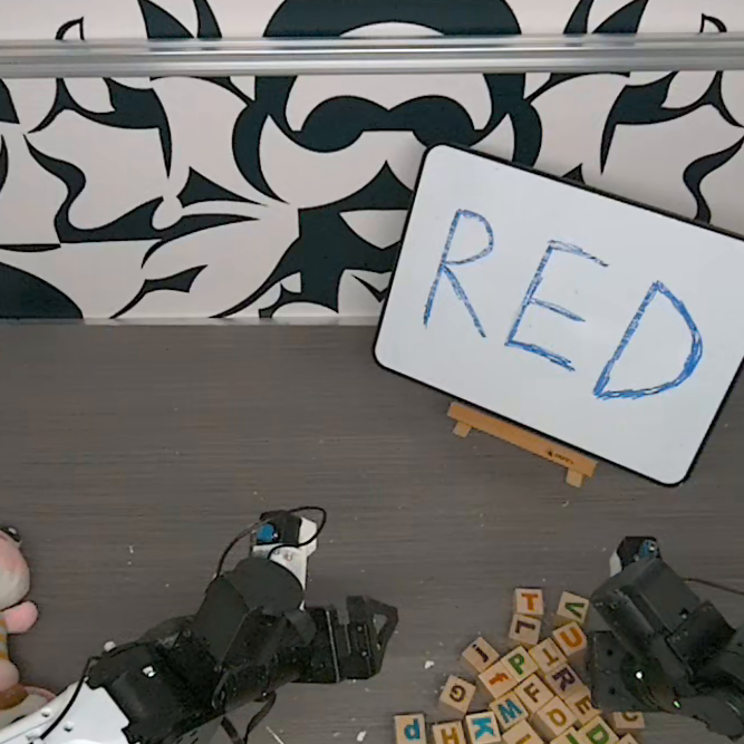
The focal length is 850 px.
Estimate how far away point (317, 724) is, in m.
0.872
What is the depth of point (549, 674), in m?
0.876
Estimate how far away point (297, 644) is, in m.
0.699
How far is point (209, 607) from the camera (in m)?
0.608
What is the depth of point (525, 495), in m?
1.045
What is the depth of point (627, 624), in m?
0.632
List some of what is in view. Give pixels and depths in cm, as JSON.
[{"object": "wooden block letter H", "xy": [448, 736], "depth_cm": 83.4}, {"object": "wooden block letter G", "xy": [455, 696], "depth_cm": 85.9}]
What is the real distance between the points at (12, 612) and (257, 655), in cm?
42.2
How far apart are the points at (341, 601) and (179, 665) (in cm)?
34.9
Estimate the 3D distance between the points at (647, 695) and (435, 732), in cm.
24.2
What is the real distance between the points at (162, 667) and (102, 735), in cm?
7.5
